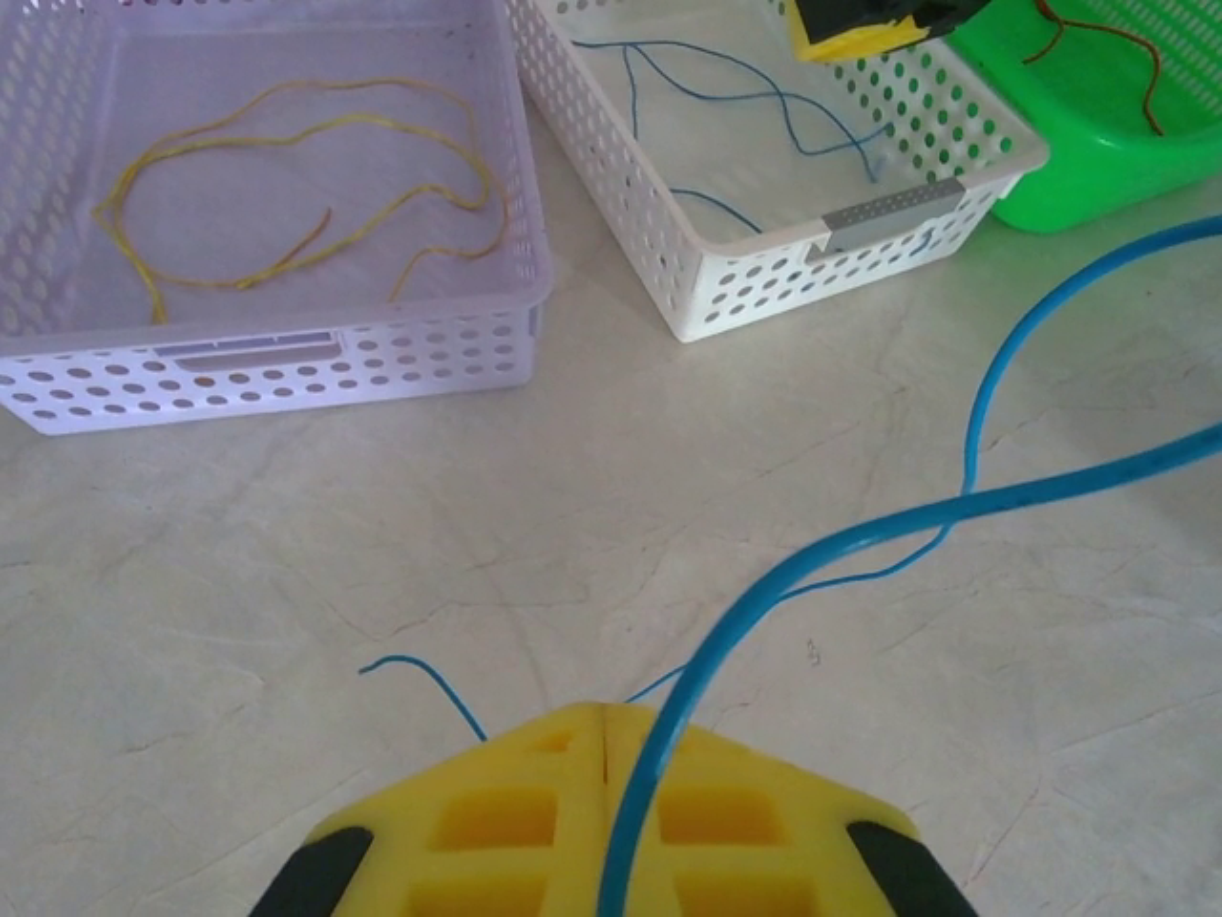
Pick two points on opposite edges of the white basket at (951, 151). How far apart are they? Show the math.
Real span ≈ 21.8 cm
Edges: (583, 177), (953, 53)
Span in the image = √((953 - 583)² + (177 - 53)²) = 390 px
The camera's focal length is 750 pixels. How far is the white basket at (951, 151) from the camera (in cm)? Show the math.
Depth = focal length · real span / span in the image = 750 · 21.8 / 390 = 41.9 cm
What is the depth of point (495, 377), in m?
0.371
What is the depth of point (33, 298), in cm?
36.1
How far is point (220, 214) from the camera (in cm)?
42.4
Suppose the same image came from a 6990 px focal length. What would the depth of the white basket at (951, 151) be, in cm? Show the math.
Depth = focal length · real span / span in the image = 6990 · 21.8 / 390 = 390.7 cm
